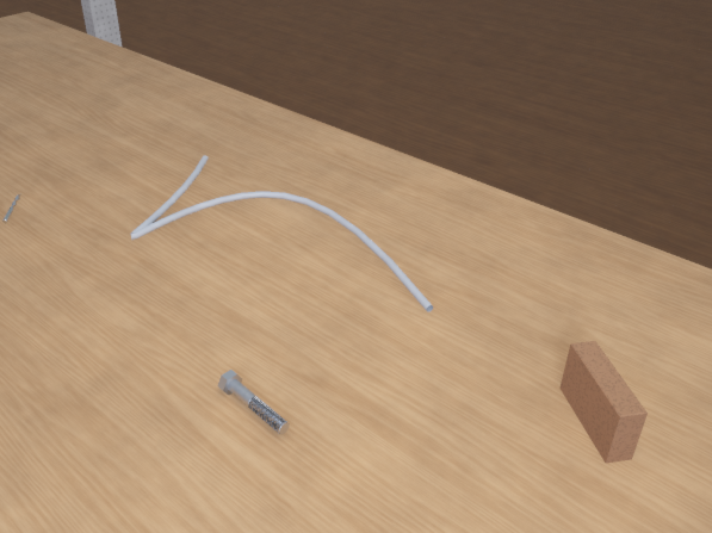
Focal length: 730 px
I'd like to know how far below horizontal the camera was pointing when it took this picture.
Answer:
35°
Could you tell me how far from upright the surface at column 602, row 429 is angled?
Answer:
0°
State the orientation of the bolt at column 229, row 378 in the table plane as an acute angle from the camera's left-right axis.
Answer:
45°
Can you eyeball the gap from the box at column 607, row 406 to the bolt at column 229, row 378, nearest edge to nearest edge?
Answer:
204 millimetres
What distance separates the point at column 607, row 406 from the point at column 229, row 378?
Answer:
261 millimetres
